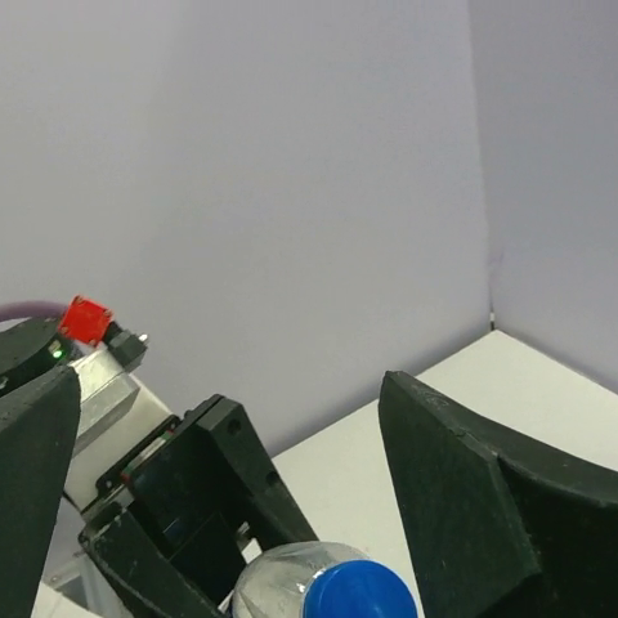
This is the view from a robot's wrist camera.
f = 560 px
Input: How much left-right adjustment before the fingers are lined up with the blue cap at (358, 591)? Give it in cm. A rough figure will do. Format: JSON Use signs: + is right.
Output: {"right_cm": 4}
